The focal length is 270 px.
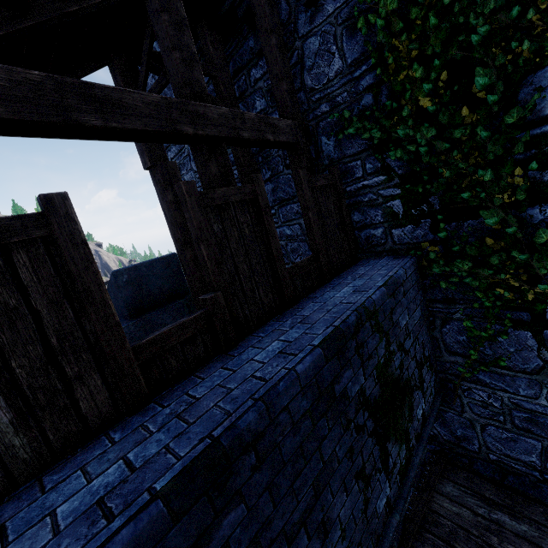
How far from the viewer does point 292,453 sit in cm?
206

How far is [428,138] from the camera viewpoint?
3.71 m

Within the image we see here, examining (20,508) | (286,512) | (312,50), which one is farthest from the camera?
(312,50)

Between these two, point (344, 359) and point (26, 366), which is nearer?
point (26, 366)

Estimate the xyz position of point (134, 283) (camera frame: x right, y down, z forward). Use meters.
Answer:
(-2.73, 0.19, 5.34)

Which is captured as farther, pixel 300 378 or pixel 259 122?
pixel 259 122

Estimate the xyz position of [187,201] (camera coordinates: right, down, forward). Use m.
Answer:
(-0.81, -0.68, 2.58)

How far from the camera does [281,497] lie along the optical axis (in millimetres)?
1956

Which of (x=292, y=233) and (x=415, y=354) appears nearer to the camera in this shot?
(x=415, y=354)

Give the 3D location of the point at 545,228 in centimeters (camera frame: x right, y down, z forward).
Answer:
(327, -55, 331)

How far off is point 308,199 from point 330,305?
63.4 inches

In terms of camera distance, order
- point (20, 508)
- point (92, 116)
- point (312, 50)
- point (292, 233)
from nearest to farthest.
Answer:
point (20, 508)
point (92, 116)
point (312, 50)
point (292, 233)

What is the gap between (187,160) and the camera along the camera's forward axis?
8508 mm

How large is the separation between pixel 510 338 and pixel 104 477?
196 inches

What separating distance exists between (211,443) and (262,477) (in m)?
0.51

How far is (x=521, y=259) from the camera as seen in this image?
3451 mm

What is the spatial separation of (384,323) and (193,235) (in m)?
2.46

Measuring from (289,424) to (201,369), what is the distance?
0.97m

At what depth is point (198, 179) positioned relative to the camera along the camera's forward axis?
841cm

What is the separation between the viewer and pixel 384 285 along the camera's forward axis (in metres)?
3.50

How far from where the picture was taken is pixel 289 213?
20.3ft

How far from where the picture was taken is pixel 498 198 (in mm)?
3465

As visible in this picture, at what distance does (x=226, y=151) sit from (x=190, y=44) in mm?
1300
